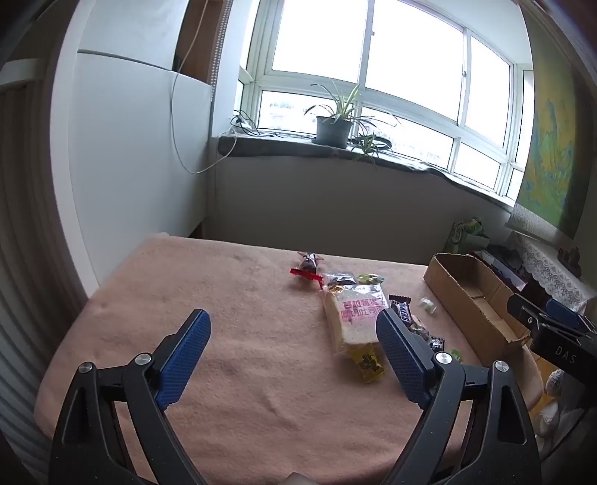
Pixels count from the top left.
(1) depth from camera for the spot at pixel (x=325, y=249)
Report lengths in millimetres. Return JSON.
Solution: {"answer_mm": 964}
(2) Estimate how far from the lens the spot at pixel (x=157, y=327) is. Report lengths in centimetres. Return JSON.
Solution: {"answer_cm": 25.8}
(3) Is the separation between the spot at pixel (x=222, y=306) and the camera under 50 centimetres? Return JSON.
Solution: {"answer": true}
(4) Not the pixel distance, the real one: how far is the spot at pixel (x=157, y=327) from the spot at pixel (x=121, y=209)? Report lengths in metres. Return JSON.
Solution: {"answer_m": 0.252}
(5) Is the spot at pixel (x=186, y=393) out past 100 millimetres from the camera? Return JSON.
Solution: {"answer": true}
